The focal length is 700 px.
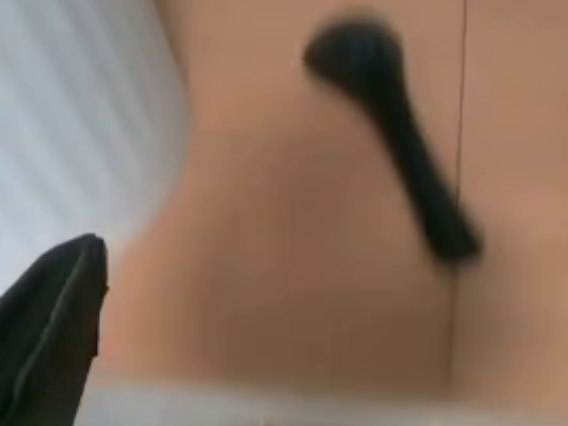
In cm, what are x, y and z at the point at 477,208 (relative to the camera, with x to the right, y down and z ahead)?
(8.9, -0.2, 31.4)

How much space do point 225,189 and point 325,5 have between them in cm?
13.3

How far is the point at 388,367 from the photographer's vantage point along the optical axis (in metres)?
0.273

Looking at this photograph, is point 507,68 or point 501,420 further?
point 507,68

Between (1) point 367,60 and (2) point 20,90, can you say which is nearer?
(2) point 20,90

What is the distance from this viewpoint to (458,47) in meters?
0.377

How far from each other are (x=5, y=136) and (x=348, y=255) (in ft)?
0.475

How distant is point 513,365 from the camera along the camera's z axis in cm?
26.7

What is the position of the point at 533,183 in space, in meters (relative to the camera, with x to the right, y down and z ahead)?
(0.117, -0.014, 0.320)

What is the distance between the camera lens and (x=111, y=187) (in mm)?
291

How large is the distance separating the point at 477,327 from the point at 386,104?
0.386 ft

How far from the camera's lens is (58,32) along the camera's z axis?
236 mm

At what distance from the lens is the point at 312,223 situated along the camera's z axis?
0.317m

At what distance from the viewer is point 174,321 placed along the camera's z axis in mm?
296

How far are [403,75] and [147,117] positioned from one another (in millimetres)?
134

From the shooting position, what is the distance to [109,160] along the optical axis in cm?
28.2

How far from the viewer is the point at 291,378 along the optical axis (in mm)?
275

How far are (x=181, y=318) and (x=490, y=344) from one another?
0.425 ft

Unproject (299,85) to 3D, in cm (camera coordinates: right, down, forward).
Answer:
(0.9, -6.4, 36.4)
